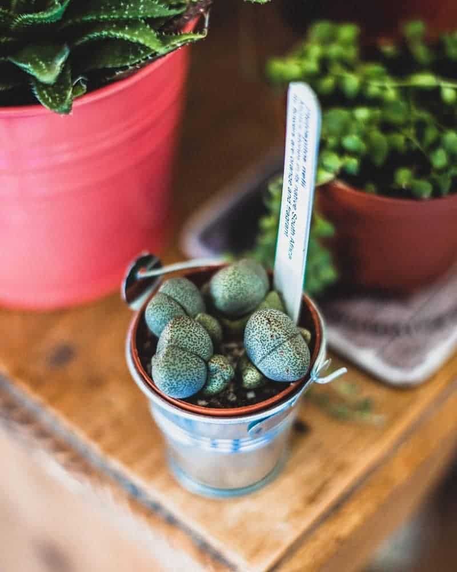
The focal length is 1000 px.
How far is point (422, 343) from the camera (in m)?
0.422
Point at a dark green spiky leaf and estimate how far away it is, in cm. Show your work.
Pixel: (123, 34)
Opposite edges: (81, 32), (161, 40)
Size in pixels = √((161 − 81)² + (40 − 32)²) = 80 px
Actual size ≈ 2.7 cm
Depth = focal length × actual size ÷ size in pixels = 1000 × 2.7 ÷ 80 = 33.8 cm
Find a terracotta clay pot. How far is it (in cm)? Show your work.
Pixel: (271, 402)
Opposite edges: (132, 353), (317, 356)
Size in pixels = √((317 − 132)² + (356 − 353)²) = 185 px
Actual size ≈ 6.4 cm
Depth = focal length × actual size ÷ size in pixels = 1000 × 6.4 ÷ 185 = 34.6 cm
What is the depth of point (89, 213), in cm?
39.8
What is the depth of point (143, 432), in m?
0.400
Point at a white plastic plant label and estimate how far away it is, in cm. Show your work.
Pixel: (296, 195)
Opposite edges: (295, 322), (305, 83)
Size in pixels = √((305 − 295)² + (322 − 83)²) = 239 px
Actual size ≈ 7.6 cm
Depth = focal length × actual size ÷ size in pixels = 1000 × 7.6 ÷ 239 = 31.8 cm
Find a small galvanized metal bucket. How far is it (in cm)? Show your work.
Pixel: (225, 436)
Opposite edges: (164, 435), (344, 371)
Size in pixels = √((344 − 164)² + (435 − 371)²) = 191 px
Actual size ≈ 6.7 cm
Depth = focal length × actual size ÷ size in pixels = 1000 × 6.7 ÷ 191 = 35.1 cm
